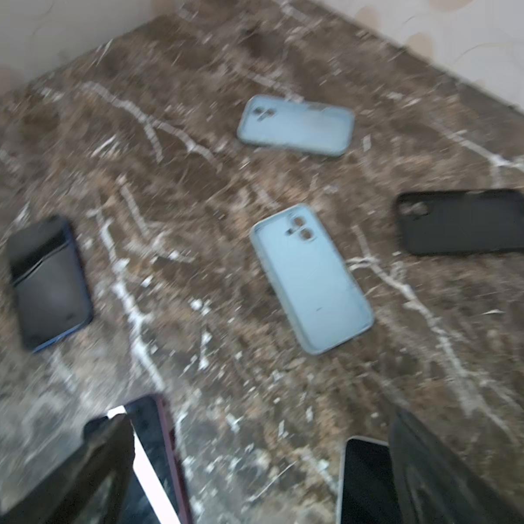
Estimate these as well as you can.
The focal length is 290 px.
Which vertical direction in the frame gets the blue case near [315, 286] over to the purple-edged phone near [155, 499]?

down

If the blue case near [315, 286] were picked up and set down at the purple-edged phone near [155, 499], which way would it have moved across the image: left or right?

left

